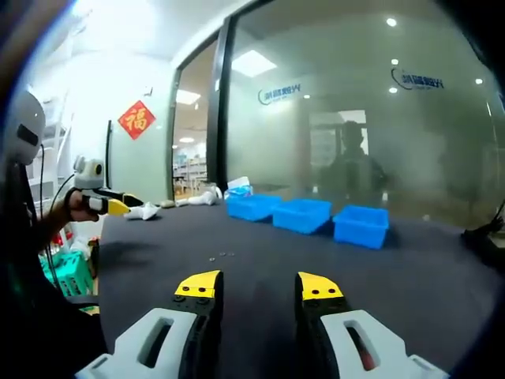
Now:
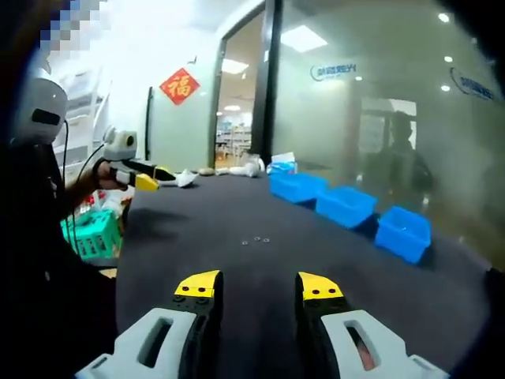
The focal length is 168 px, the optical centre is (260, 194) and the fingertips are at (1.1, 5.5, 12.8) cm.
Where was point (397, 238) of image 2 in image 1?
[355, 230]
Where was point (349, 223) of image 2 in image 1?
[307, 229]
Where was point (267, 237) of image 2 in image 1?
[232, 252]
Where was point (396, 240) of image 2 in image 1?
[355, 232]
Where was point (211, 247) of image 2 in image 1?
[183, 267]
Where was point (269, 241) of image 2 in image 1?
[234, 254]
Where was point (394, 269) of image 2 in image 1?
[358, 257]
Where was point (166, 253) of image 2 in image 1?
[143, 277]
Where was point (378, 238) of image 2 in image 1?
[336, 235]
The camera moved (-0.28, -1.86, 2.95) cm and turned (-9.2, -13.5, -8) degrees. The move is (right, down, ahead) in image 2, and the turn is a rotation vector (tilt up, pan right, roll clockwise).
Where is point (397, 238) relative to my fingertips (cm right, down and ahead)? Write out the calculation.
In image 1: (355, 230)
Lens distortion: too large to triangulate
Estimated depth ≈ 22.3 cm
Right of the camera ≈ 25.1 cm
Down from the camera ≈ 7.9 cm
Offset = (right, down, depth) - fingertips = (25.1, 7.9, 22.3) - (1.1, 5.5, 12.8) = (24.0, 2.4, 9.5) cm
Between the fingers? no
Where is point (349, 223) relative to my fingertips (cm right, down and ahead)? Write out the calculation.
In image 1: (307, 229)
Lens distortion: too large to triangulate
Estimated depth ≈ 32.2 cm
Right of the camera ≈ 19.2 cm
Down from the camera ≈ 6.3 cm
Offset = (right, down, depth) - fingertips = (19.2, 6.3, 32.2) - (1.1, 5.5, 12.8) = (18.1, 0.8, 19.4) cm
Between the fingers? no
